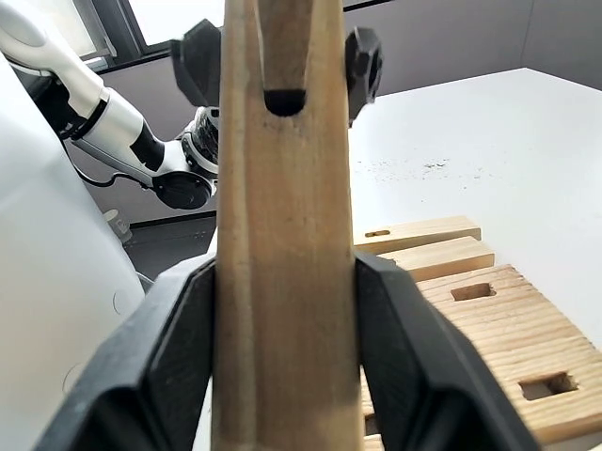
Of the leg at (282, 282) and the spot at (583, 381), which one is farther from the camera? Answer: spot at (583, 381)
Of the spot at (131, 41) and the spot at (594, 252), which one is farther from the camera? Answer: spot at (131, 41)
Of the spot at (471, 148) and the spot at (35, 396), which one is farther from the camera? Answer: spot at (471, 148)
Of the spot at (522, 164) and the spot at (414, 150), which one is farther from the camera? Answer: spot at (414, 150)
